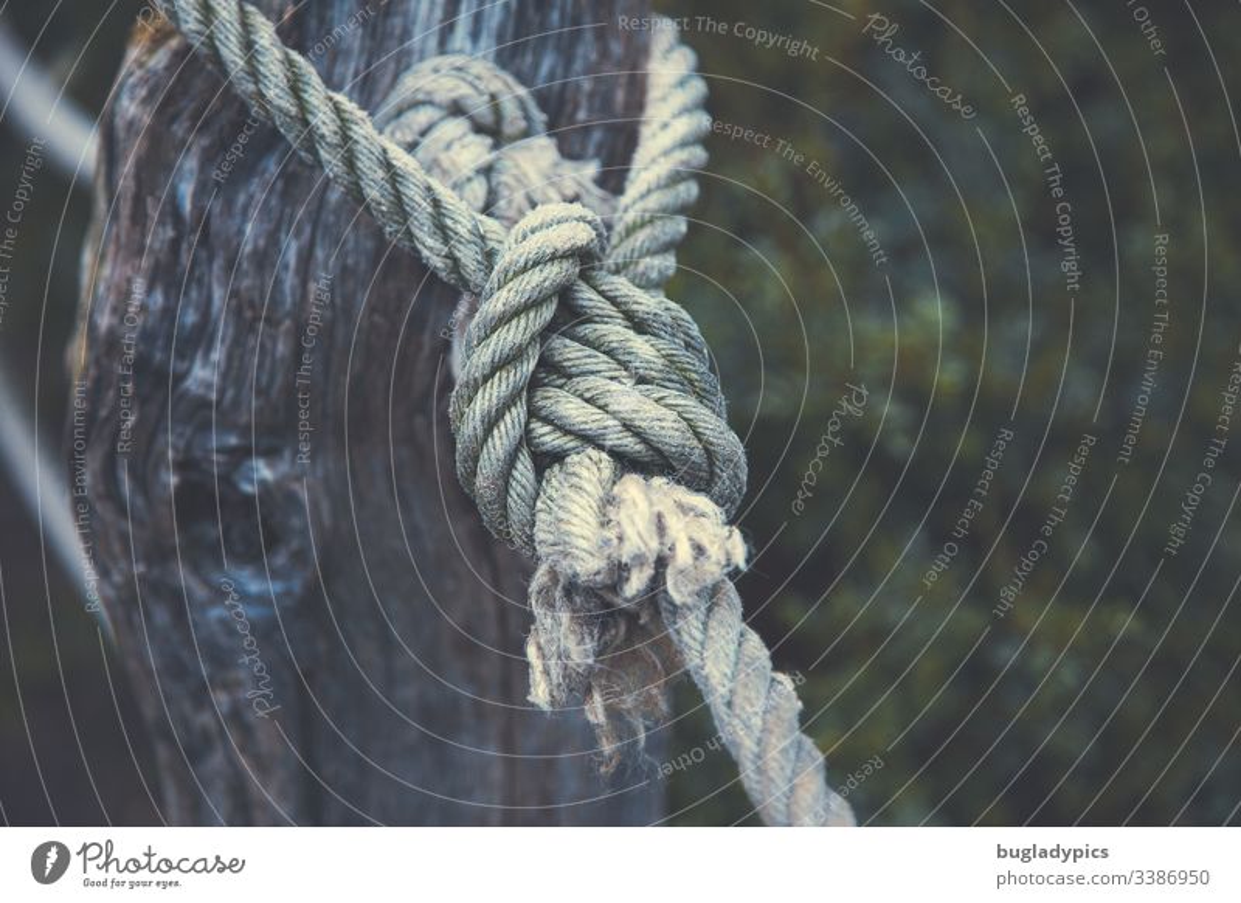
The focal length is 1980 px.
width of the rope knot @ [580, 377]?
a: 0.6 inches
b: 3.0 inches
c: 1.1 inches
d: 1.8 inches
b
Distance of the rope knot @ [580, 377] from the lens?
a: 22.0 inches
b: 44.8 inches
a
